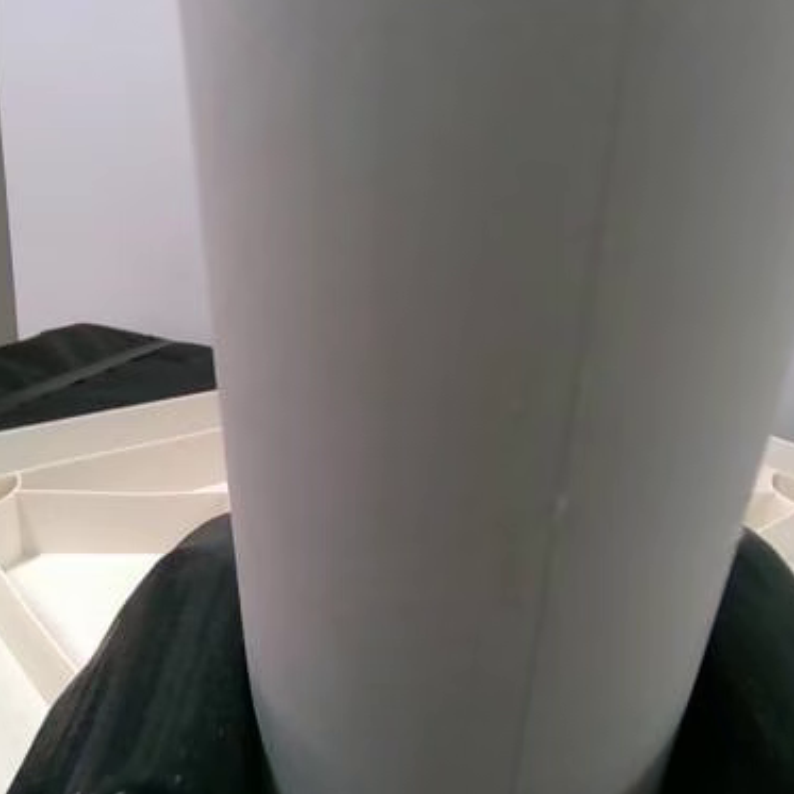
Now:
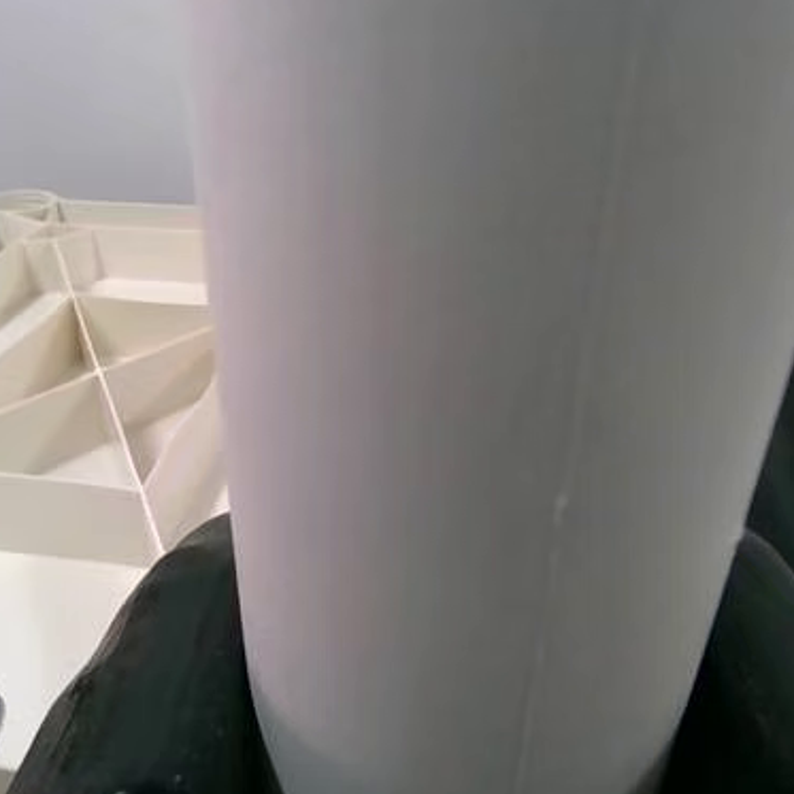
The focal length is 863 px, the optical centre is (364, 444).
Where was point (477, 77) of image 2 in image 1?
out of view
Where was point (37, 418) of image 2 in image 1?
hidden
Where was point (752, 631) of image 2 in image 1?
on the gripper
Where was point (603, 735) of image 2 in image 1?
on the gripper
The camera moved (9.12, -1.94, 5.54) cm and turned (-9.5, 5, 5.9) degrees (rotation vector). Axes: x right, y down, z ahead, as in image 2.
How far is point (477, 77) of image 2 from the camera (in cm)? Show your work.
In image 1: out of view, so can't triangulate
Estimated depth ≈ 4.8 cm
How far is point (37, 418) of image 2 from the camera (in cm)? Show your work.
In image 1: hidden, so can't triangulate
Estimated depth ≈ 34.1 cm
